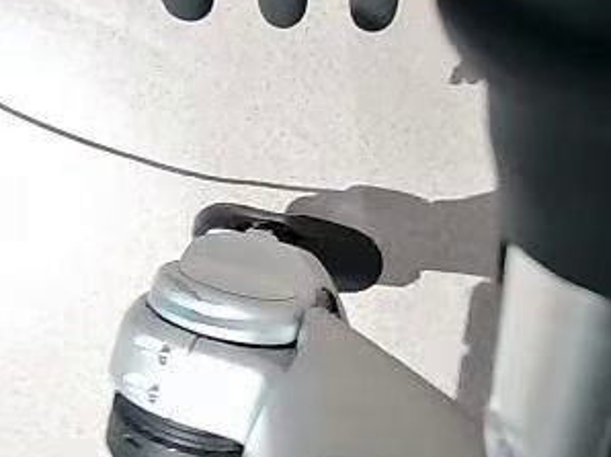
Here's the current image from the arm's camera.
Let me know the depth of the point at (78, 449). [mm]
650mm.

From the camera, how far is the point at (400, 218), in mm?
660mm.

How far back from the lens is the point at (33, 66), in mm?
592mm.

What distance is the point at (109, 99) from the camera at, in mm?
603mm.

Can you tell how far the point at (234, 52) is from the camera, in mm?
607mm.

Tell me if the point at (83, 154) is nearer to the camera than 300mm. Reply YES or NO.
NO.

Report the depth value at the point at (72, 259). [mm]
626mm.

